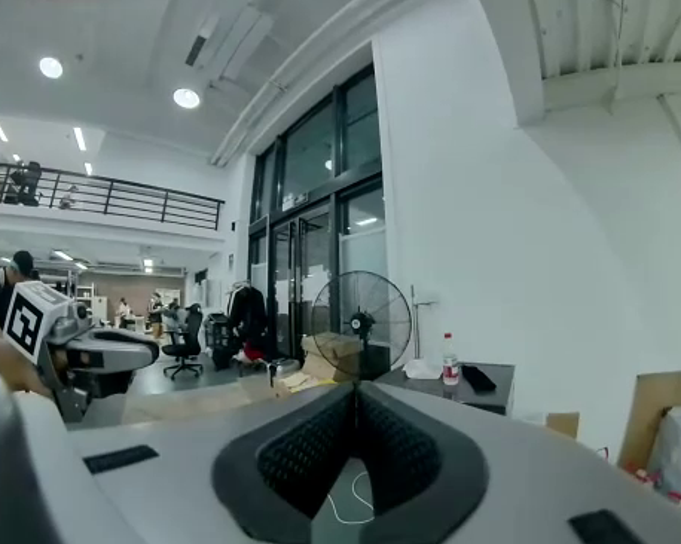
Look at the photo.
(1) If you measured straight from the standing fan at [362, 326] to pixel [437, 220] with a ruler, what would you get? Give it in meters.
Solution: 0.95
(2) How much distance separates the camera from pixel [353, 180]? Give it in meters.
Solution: 2.48
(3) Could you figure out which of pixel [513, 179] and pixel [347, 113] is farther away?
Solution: pixel [347, 113]
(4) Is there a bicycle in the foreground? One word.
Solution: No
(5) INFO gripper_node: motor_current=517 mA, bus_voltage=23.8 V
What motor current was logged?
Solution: 517 mA
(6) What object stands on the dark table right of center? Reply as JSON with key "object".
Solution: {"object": "plastic bottle"}
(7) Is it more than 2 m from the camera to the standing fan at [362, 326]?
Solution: nope
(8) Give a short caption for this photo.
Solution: Gripper view of a high-ceilinged workspace
